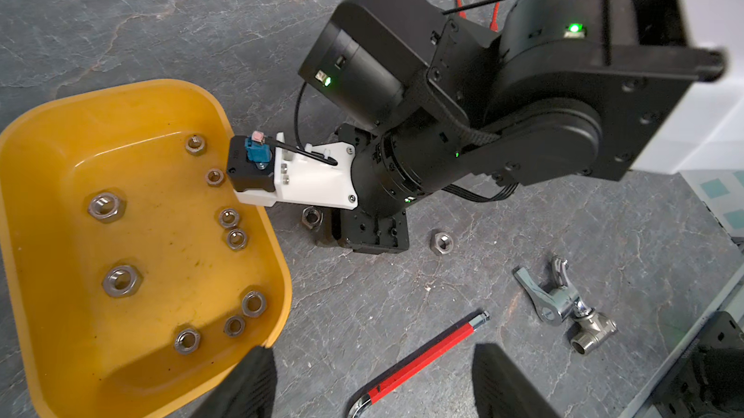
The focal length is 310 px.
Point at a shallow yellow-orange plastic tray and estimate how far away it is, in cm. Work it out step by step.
Pixel: (110, 376)
Opposite edges: (108, 89), (174, 409)
Size in the image = √((174 − 108)² + (409 − 89)²) = 327 px
Actual size ≈ 24.9 cm
Distance from the camera = focal length × actual size / size in the image = 310 × 24.9 / 327 = 23.6 cm
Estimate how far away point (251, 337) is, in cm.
27.8
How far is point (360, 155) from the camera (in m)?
0.250
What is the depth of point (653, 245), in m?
0.459
